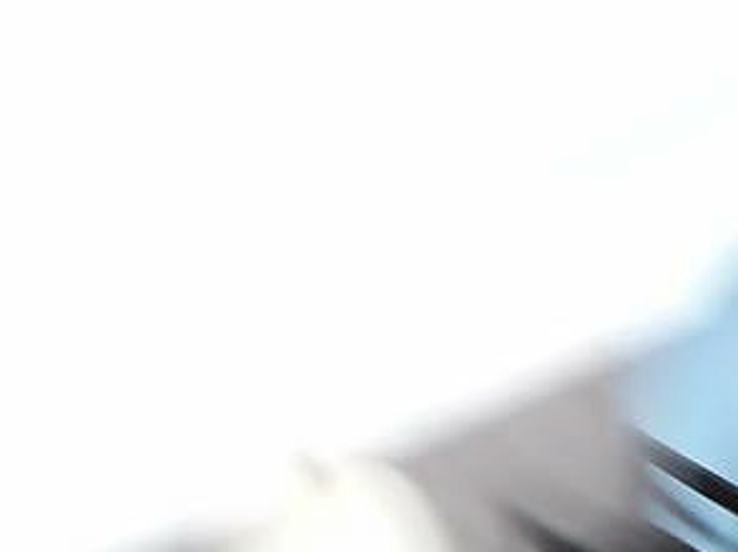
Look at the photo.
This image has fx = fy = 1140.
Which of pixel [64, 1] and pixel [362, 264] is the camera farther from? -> pixel [362, 264]
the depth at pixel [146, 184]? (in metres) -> 0.797 metres
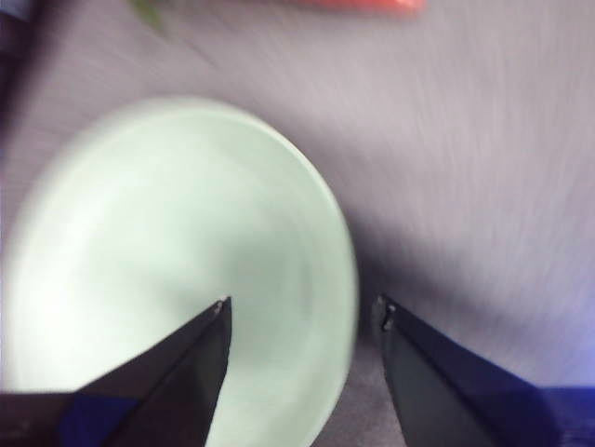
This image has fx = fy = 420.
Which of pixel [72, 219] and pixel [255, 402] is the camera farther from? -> pixel [72, 219]
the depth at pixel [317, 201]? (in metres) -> 0.199 metres
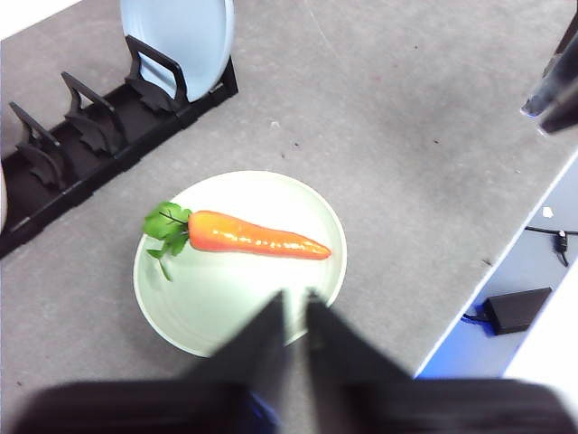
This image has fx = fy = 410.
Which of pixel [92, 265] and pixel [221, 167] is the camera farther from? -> pixel [221, 167]
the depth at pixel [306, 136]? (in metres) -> 0.506 metres
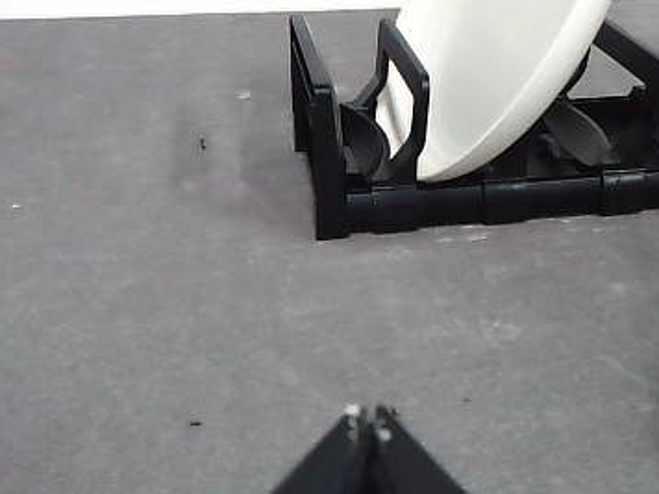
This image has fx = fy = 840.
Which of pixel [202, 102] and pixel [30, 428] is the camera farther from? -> pixel [202, 102]
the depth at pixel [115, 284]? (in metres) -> 0.384 metres
